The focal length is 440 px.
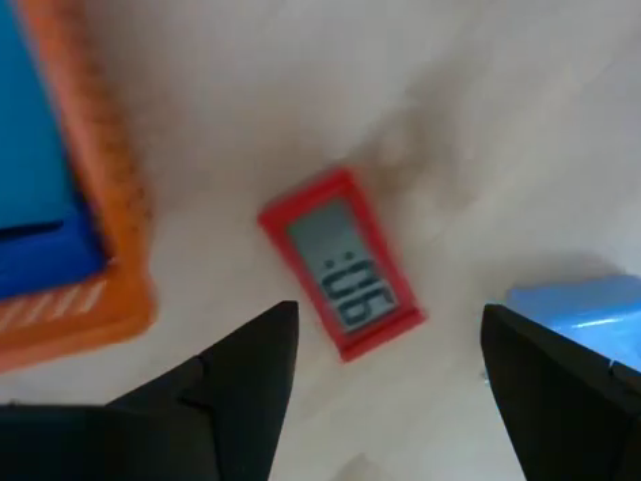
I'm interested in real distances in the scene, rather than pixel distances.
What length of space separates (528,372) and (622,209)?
13.2 cm

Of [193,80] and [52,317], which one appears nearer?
[52,317]

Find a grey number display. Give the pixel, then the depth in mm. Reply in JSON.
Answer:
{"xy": [341, 262], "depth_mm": 154}

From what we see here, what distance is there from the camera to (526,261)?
17.3 centimetres

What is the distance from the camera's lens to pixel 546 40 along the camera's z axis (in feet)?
0.490

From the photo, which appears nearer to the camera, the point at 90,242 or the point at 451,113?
the point at 90,242

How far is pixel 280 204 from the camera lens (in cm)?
15.2

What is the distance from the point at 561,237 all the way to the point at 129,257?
0.518ft

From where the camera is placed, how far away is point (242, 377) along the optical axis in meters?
0.069

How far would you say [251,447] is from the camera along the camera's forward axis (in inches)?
2.93

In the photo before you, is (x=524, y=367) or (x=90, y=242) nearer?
(x=524, y=367)

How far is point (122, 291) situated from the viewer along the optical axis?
0.108 metres

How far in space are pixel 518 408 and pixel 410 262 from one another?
86 millimetres

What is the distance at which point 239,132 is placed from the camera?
14.4 cm

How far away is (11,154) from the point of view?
0.106 m

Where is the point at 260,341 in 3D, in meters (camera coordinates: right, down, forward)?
(-0.011, 0.019, 0.081)

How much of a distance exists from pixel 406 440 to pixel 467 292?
0.073 meters

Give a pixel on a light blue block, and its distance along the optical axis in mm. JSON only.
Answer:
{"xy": [595, 315], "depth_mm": 157}

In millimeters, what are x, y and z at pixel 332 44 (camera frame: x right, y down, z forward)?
(4, -63, 141)
